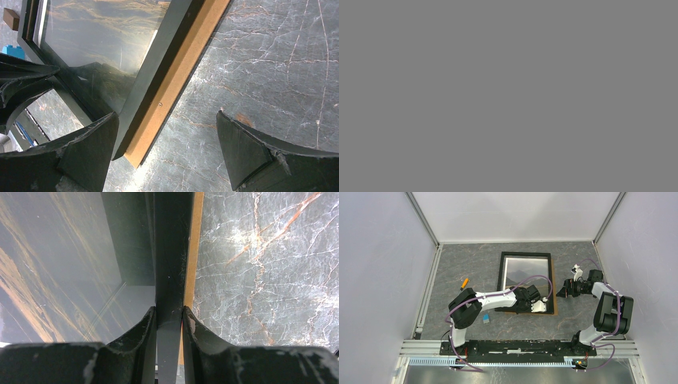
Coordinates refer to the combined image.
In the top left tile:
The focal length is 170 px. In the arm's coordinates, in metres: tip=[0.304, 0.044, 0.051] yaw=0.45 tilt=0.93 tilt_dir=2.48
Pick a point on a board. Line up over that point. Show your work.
Board: pixel (180, 80)
Spot straight below the gripper: (188, 108)
Offset right in the picture ≈ -0.009 m
Offset up in the picture ≈ 0.031 m
Picture right, in the arm's axes = (cos(yaw), sin(yaw)) = (cos(0.45), sin(0.45)) = (0.900, 0.435)
Picture up, in the arm's axes = (-sin(yaw), cos(yaw)) = (-0.435, 0.900)
Move = offset right × picture right + offset up × picture up = -0.009 × (0.900, 0.435) + 0.031 × (-0.435, 0.900) = (-0.022, 0.024) m
Goal = tip + move = (0.304, 0.044) + (-0.022, 0.024) = (0.282, 0.068) m
Distance to move = √((-0.022)² + 0.024²) = 0.033 m
Lined up to begin with (within 0.02 m)? 0.033 ≥ 0.02, so no
